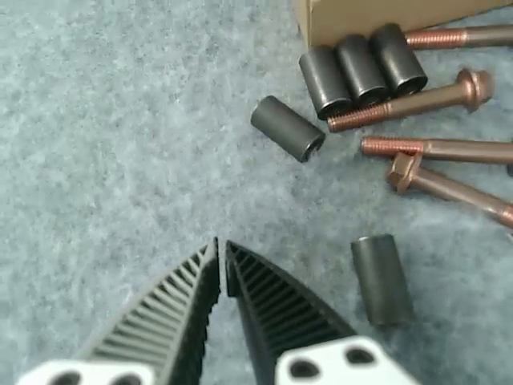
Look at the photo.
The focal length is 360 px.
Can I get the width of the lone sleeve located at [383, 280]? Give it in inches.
0.7
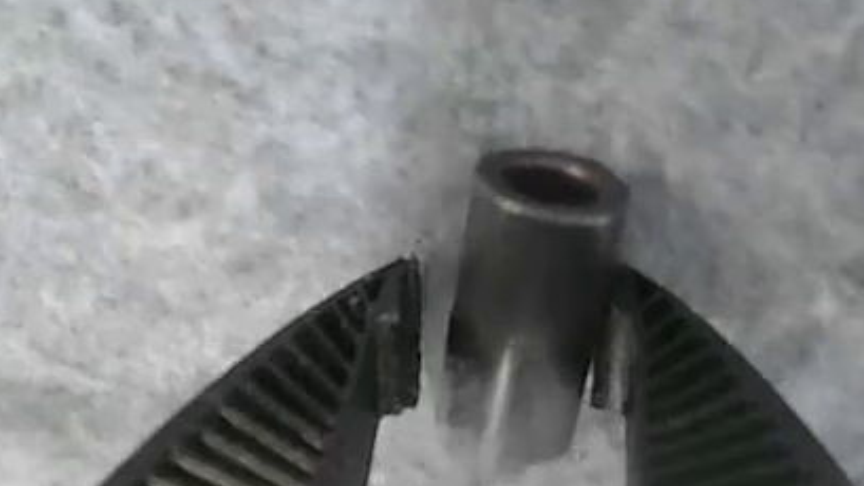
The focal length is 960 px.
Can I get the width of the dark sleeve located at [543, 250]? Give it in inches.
0.7
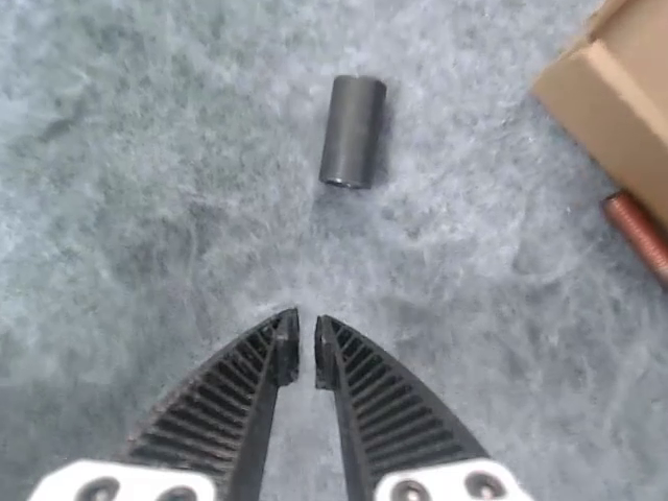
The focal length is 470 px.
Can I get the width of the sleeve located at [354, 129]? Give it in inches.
0.7
